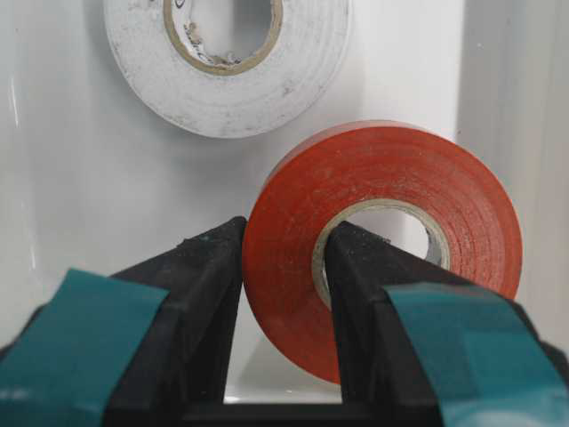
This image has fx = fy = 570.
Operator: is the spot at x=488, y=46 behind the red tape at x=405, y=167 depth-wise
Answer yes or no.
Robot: yes
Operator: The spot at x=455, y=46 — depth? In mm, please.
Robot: 184 millimetres
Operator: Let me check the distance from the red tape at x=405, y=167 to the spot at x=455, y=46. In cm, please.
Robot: 8.2 centimetres
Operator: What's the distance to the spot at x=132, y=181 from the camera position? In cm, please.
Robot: 20.9 centimetres
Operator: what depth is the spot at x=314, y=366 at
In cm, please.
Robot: 13.6 centimetres
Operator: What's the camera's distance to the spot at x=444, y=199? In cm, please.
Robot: 12.4 centimetres
